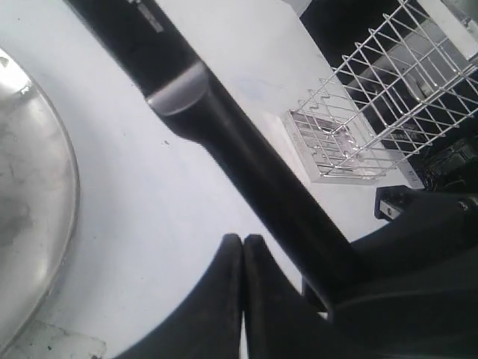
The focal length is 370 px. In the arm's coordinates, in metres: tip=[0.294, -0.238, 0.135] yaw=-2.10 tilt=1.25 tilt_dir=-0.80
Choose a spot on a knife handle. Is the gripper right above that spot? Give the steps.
Knife handle: pixel (254, 179)
Spot straight below the gripper: (243, 260)
Gap right in the image ≈ -0.017 m (measured parallel to the ground, though from here the point appears right of the landing spot)
Gap up in the image ≈ 0.009 m
Image right, in the arm's axes = (cos(yaw), sin(yaw)) = (cos(-2.10), sin(-2.10)) = (-0.505, -0.863)
Image up, in the arm's axes = (-sin(yaw), cos(yaw)) = (0.863, -0.505)
Move = gap right × image right + gap up × image up = -0.017 × (-0.505, -0.863) + 0.009 × (0.863, -0.505) = (0.016, 0.010) m
Target = tip + move = (0.294, -0.238) + (0.016, 0.010) = (0.310, -0.228) m
Length of the move = √(0.016² + 0.010²) = 0.019 m
Lined up (within 0.02 m)? 0.019 < 0.02, so yes
